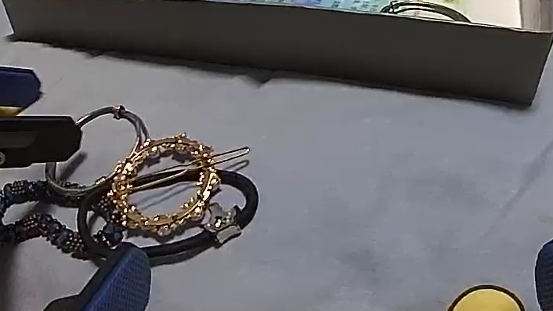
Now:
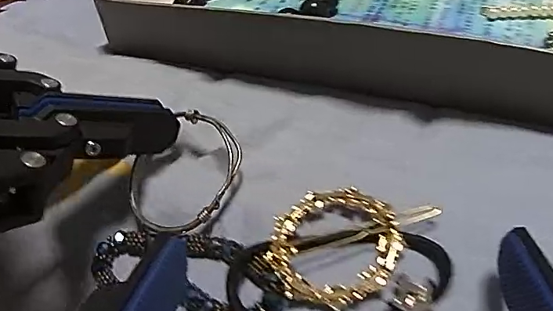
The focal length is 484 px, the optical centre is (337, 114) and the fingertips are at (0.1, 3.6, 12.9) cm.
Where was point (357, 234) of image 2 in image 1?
[181, 172]
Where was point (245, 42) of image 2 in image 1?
[121, 24]
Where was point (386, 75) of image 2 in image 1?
[235, 45]
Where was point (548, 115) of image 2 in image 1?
[383, 74]
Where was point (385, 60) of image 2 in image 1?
[234, 32]
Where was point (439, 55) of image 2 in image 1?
[279, 24]
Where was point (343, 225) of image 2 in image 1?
[173, 166]
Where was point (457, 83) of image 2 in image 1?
[298, 49]
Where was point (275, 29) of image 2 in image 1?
[144, 10]
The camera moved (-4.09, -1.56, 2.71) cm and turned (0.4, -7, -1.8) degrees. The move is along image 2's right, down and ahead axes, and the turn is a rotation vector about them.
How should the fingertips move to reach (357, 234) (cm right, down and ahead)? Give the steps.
In image 1: (181, 172)
Lens distortion: small
Corrected for the turn = (181, 172) rotated by (-0.4, 7, 1.8) degrees = (242, 170)
Disparity in x = 242 − 357 = -115 px
Pixels from centre = 242 − 337 = -95 px
Depth = (focal length × move right − pixels from centre × move ahead) / disparity = (484 × (-4.09) − (-95) × 2.71) / (-115) = (-1979.56 − (-257.45)) / (-115) = -1722.11 / (-115) = 15.0 cm
Right of the camera = (x − centre x) × depth / focal length = (357 − 337) × 15.0 / 484 = 0.6 cm
Down from the camera = (y − centre y) × depth / focal length = (234 − 114) × 15.0 / 484 = 3.7 cm
From the fingertips = (right, down, depth) − fingertips = (0.6, 3.7, 15.0) − (0.1, 3.6, 12.9) = (0.5, 0.1, 2.1) cm
Between the fingers? no
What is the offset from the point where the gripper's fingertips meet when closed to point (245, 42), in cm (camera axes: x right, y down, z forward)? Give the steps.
In image 1: (121, 24)
Lens distortion: too large to triangulate
Depth by eye ≈ 19.9 cm
Right of the camera = (x − centre x) × depth / focal length = (245 − 337) × 19.9 / 484 = -3.8 cm
Down from the camera = (y − centre y) × depth / focal length = (42 − 114) × 19.9 / 484 = -3.0 cm
From the fingertips = (right, down, depth) − fingertips = (-3.8, -3.0, 19.9) − (0.1, 3.6, 12.9) = (-3.9, -6.6, 7.0) cm
Between the fingers? no
